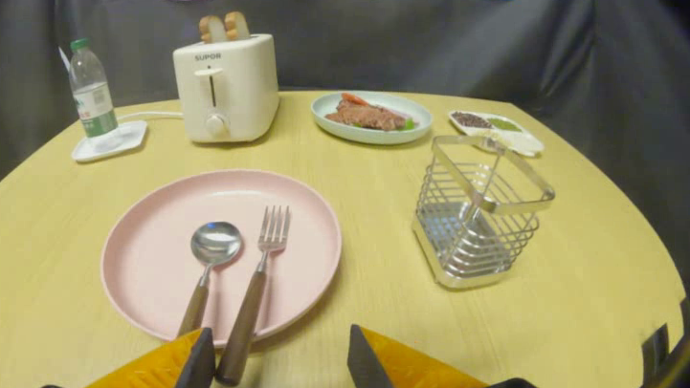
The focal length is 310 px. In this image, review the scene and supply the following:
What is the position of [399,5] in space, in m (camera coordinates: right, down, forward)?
(0.165, -0.540, 0.643)

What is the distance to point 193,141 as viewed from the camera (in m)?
0.449

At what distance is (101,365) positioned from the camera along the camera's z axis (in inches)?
5.45

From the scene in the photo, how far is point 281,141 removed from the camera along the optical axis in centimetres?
45.4

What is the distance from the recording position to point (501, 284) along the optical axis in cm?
24.4

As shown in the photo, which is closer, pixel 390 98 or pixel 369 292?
pixel 369 292

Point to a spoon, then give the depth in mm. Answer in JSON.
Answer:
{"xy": [211, 246], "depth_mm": 247}

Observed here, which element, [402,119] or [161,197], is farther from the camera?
[402,119]

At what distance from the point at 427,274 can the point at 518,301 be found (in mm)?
90

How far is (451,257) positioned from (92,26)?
3.428ft

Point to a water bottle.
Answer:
[91,93]

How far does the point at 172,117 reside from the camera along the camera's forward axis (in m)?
0.547

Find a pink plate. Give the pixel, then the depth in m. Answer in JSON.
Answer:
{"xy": [162, 236], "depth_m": 0.258}

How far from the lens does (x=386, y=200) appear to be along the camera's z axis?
1.127 ft

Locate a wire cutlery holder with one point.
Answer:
[479,212]

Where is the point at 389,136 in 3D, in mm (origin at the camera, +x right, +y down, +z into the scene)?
(63, -92, 431)

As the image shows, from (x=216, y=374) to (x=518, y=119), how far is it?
768 mm

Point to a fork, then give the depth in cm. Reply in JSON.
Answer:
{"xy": [262, 260], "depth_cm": 23.8}

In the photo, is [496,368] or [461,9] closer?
[496,368]

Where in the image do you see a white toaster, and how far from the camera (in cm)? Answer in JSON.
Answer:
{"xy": [226, 88], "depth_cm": 37.2}

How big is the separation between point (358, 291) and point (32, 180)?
1.853 feet

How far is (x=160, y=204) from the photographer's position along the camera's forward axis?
281 mm

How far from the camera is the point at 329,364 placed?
17.7cm
